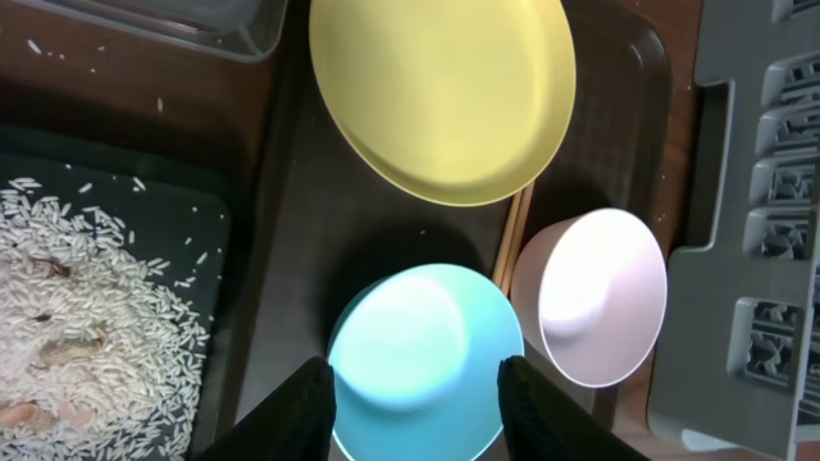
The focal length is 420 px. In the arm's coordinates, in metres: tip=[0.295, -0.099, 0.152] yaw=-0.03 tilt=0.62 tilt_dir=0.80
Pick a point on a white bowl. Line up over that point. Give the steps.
White bowl: pixel (591, 268)
Spot straight below the gripper: (292, 286)
Offset right in the picture ≈ 0.224 m
Offset up in the picture ≈ 0.004 m
Picture right, in the arm's axes = (cos(yaw), sin(yaw)) = (cos(-0.03), sin(-0.03)) = (1.000, -0.030)
Picture up, in the arm's axes = (-sin(yaw), cos(yaw)) = (0.030, 1.000)
Move = offset right × picture right + offset up × picture up = 0.224 × (1.000, -0.030) + 0.004 × (0.030, 1.000) = (0.224, -0.003) m
New position = tip + move = (0.295, -0.099) + (0.224, -0.003) = (0.519, -0.102) m
Distance to move = √(0.224² + (-0.003)²) = 0.224 m
Already lined up (within 0.02 m)? 0.224 ≥ 0.02, so no
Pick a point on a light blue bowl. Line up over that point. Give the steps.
Light blue bowl: pixel (428, 328)
Spot straight below the gripper: (292, 286)
Offset right in the picture ≈ 0.086 m
Offset up in the picture ≈ -0.031 m
Picture right, in the arm's axes = (cos(yaw), sin(yaw)) = (cos(-0.03), sin(-0.03)) = (1.000, -0.030)
Picture up, in the arm's axes = (-sin(yaw), cos(yaw)) = (0.030, 1.000)
Move = offset right × picture right + offset up × picture up = 0.086 × (1.000, -0.030) + (-0.031) × (0.030, 1.000) = (0.085, -0.034) m
New position = tip + move = (0.295, -0.099) + (0.085, -0.034) = (0.380, -0.133) m
Distance to move = √(0.085² + (-0.034)²) = 0.092 m
Already lined up (within 0.02 m)? 0.092 ≥ 0.02, so no
